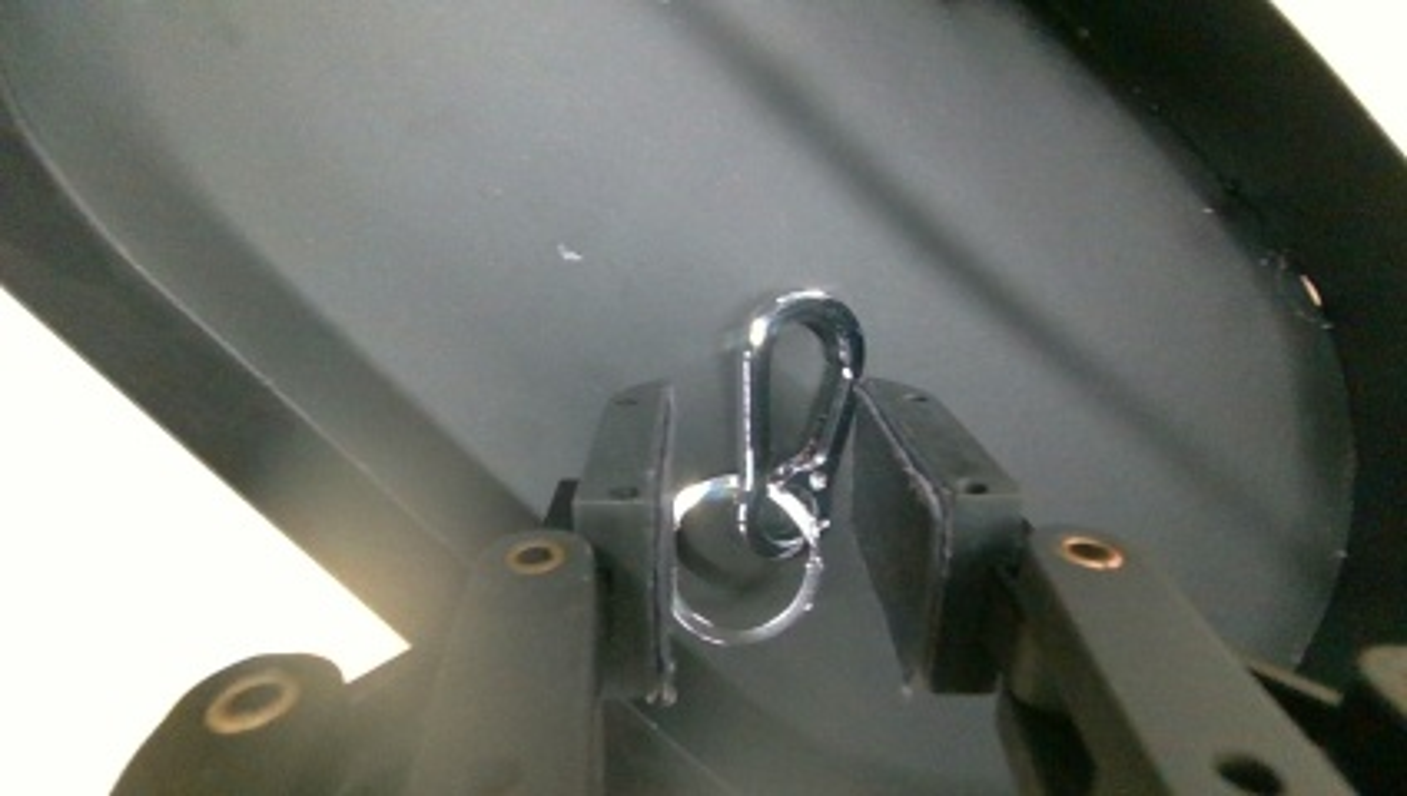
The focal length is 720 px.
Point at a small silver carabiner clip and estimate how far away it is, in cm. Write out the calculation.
Location: (804, 472)
Endpoints: (774, 554), (812, 291)
Size in pixels = √((812 - 774)² + (554 - 291)²) = 266 px
Real size ≈ 5.0 cm
Depth = focal length · real size / size in pixels = 720 · 5.0 / 266 = 13.5 cm
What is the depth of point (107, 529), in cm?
13.5
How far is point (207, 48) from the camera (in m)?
0.13
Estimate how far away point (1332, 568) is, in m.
0.14
